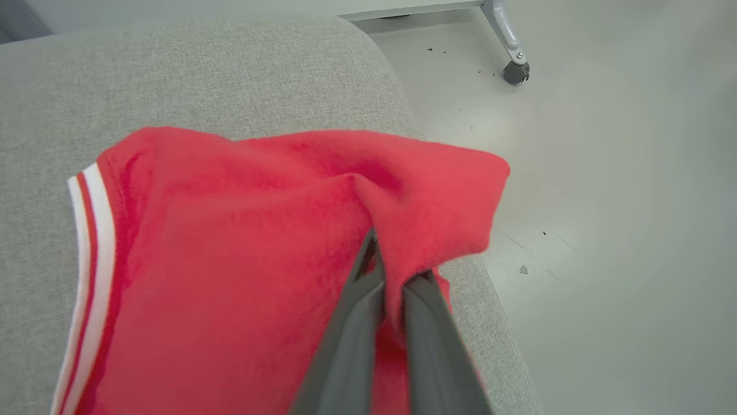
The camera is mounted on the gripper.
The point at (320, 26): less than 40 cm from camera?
yes
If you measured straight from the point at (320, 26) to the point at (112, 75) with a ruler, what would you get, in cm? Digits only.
16.1
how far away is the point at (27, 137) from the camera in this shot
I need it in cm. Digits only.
20.0
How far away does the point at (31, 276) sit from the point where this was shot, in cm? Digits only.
17.6
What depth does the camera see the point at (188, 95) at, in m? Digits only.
0.234
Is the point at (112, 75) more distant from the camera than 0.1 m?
yes
